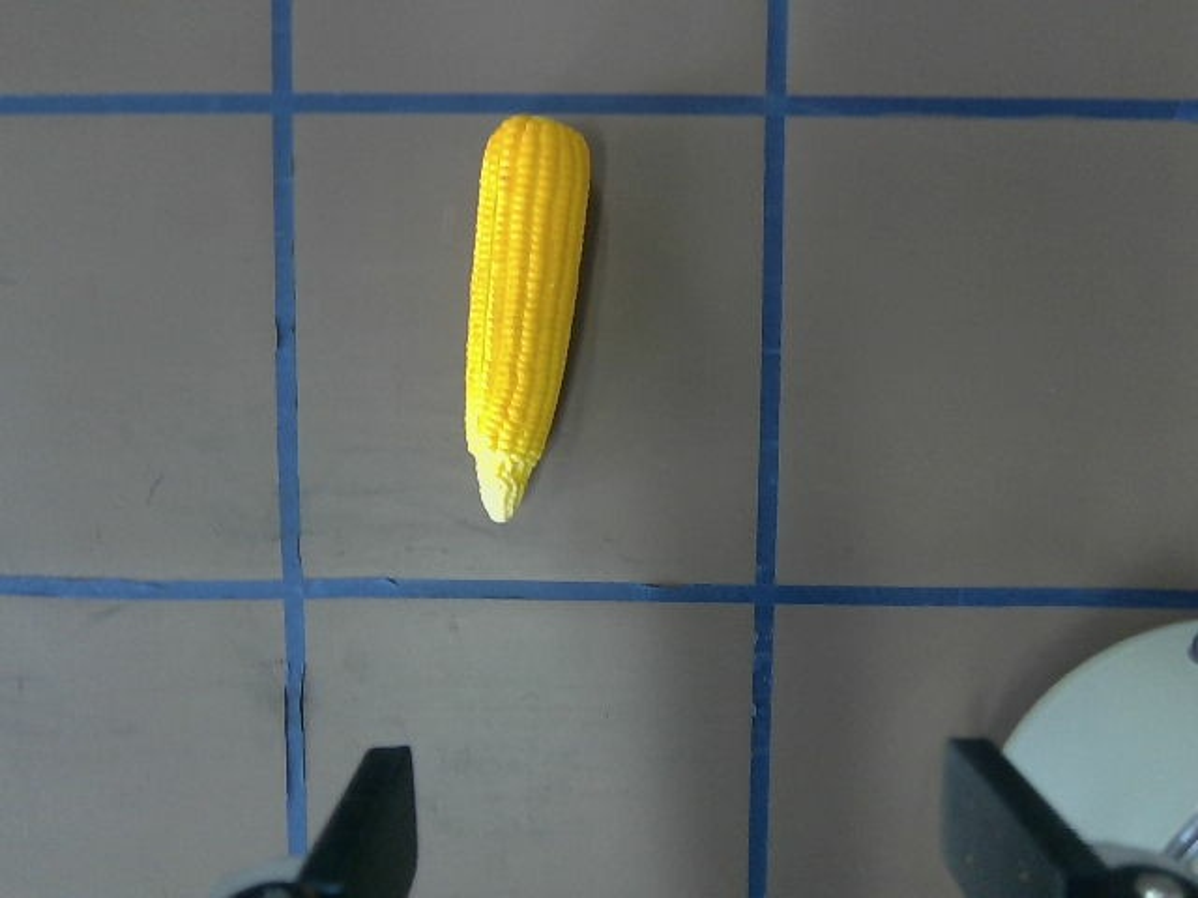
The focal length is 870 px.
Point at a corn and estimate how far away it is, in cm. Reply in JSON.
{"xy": [534, 182], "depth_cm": 38.5}
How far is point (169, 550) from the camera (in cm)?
44.7
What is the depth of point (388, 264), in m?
0.432
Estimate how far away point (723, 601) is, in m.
0.442
